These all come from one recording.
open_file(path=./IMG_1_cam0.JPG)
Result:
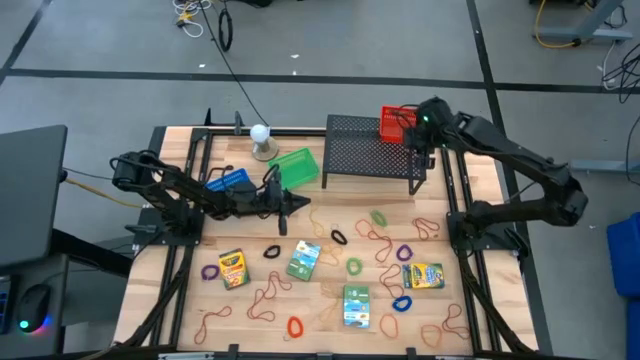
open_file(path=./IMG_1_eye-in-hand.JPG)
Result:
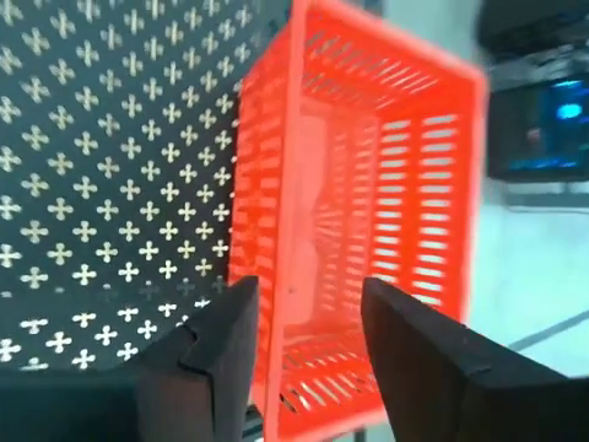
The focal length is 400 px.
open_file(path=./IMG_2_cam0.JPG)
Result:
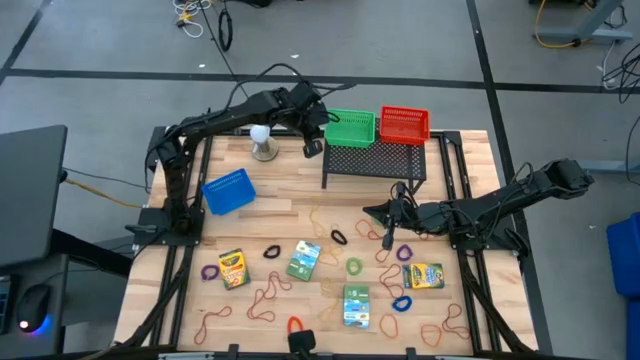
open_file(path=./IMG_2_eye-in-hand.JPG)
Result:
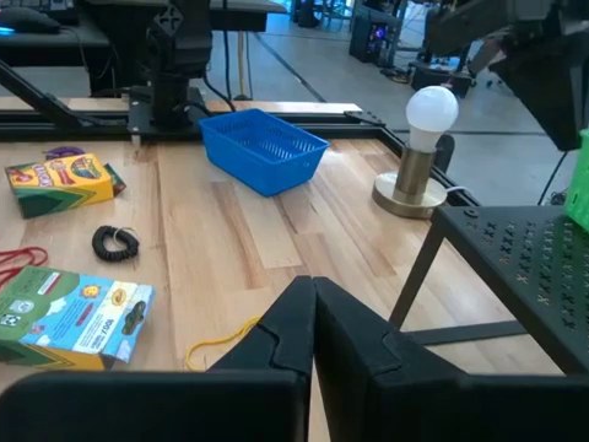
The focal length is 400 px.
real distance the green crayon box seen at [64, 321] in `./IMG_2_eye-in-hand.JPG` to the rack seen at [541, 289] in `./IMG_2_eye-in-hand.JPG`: 31 cm
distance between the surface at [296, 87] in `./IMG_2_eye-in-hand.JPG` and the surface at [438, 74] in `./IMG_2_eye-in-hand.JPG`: 160 cm
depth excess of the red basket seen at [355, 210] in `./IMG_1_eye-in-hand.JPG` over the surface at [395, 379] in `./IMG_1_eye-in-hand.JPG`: 14 cm
